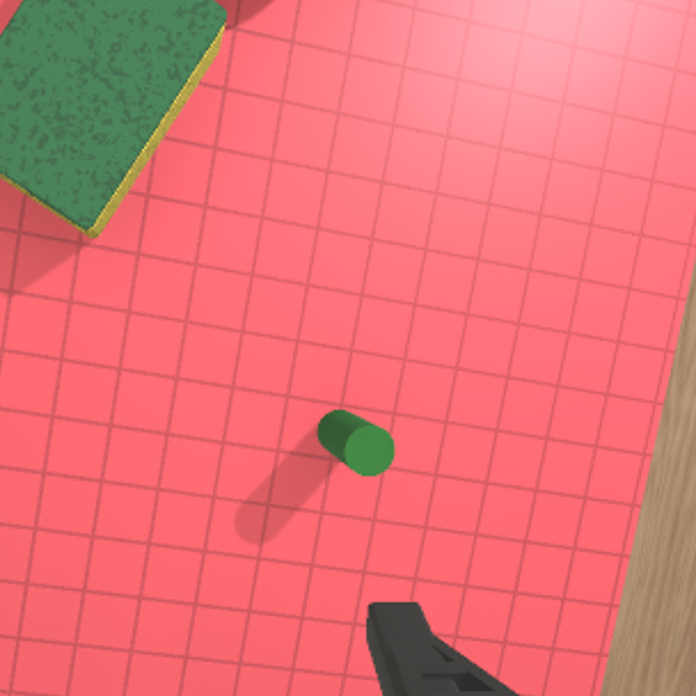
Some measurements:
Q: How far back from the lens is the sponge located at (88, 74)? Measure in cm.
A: Roughly 25.9 centimeters from the viewpoint.
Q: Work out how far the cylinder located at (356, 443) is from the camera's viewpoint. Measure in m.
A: Roughly 0.283 meters.
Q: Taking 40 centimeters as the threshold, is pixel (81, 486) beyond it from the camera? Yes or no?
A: no
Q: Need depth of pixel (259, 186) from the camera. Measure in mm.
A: It's about 317 millimeters away.
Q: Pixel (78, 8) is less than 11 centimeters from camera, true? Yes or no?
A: no
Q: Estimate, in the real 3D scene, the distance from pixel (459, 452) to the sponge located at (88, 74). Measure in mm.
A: Best guess: 232 millimeters.
